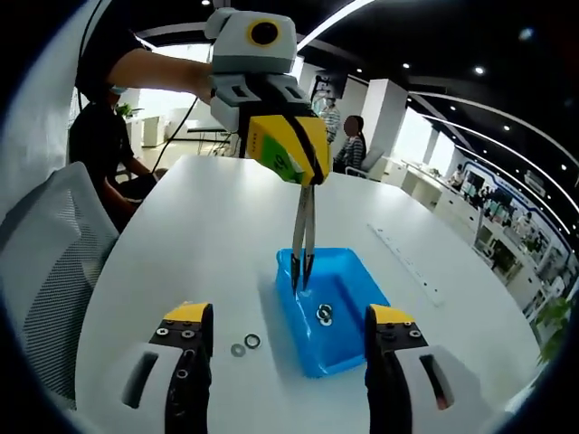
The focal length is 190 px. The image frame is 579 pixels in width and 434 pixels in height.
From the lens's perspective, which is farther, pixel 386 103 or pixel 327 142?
pixel 386 103

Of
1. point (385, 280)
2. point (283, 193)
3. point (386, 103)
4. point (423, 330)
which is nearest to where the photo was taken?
point (423, 330)

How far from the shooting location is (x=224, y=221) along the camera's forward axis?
363mm

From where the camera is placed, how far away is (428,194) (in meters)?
2.695

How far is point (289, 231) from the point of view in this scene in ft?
1.259

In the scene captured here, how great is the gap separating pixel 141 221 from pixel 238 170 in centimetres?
39.2

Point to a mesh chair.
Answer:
[45, 262]

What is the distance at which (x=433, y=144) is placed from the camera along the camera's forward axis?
438.2cm

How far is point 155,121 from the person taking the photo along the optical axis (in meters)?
2.745

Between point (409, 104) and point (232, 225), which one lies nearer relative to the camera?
point (232, 225)

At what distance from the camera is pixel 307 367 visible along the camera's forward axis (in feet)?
0.504

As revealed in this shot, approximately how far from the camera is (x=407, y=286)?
311mm

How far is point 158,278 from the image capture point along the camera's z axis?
210 millimetres

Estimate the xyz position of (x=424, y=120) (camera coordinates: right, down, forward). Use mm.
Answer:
(3946, -2962, 4028)

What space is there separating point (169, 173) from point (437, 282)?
2.597ft

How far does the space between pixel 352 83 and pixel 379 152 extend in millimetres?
2977

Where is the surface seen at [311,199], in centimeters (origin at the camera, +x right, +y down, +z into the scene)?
(1.2, -1.3, 11.0)

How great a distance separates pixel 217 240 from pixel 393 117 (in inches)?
184.69
